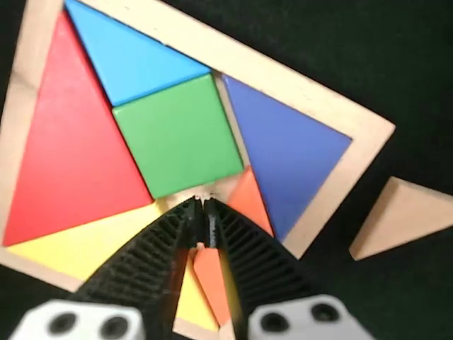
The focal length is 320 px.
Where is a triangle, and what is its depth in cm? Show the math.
Position in the image: (136, 66)
Opposite edges: (107, 94), (139, 33)
Apparent size = sqrt((139 - 107)**2 + (94 - 33)**2) = 69 px
True size ~ 2.2 cm
Depth = focal length * true size / apparent size = 320 * 2.2 / 69 = 10.2 cm
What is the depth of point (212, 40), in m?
0.098
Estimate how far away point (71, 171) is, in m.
0.116
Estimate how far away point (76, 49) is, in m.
0.101
